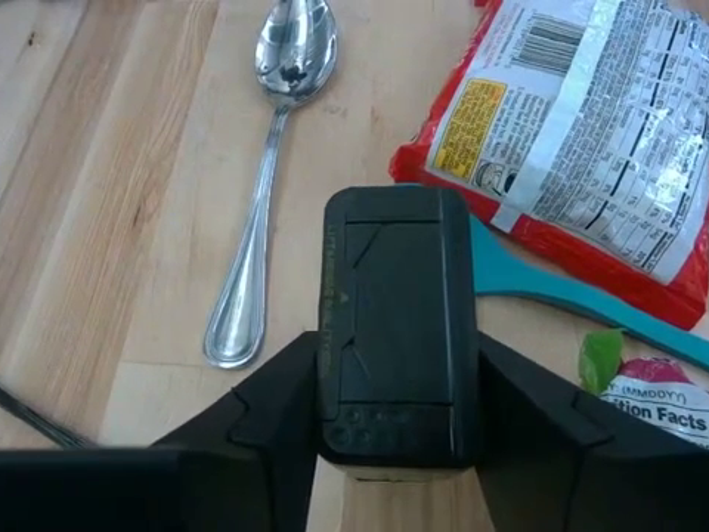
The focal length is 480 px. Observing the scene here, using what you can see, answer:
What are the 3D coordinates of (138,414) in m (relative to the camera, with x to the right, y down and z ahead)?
(-0.077, 0.053, 0.168)

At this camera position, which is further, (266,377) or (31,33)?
(31,33)

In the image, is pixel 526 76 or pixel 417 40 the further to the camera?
pixel 417 40

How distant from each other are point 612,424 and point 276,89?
0.646ft

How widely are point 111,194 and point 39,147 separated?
0.171 feet

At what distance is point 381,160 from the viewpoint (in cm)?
20.9

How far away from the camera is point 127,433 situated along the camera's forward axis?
165 mm

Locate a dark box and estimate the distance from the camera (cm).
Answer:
[399,316], 9.1 cm

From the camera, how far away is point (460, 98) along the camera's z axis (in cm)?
17.2

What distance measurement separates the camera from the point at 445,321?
3.53 inches

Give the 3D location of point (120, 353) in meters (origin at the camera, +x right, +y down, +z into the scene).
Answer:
(-0.088, 0.033, 0.178)

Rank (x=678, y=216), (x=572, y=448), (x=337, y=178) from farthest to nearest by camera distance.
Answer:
(x=337, y=178)
(x=678, y=216)
(x=572, y=448)

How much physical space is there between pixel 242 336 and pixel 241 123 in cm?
10.5

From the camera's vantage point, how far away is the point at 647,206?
6.26 inches

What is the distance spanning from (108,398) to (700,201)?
0.22 metres

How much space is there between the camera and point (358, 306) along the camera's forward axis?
92 mm

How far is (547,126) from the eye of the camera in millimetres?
164

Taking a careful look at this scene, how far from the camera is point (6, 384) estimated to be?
175 millimetres
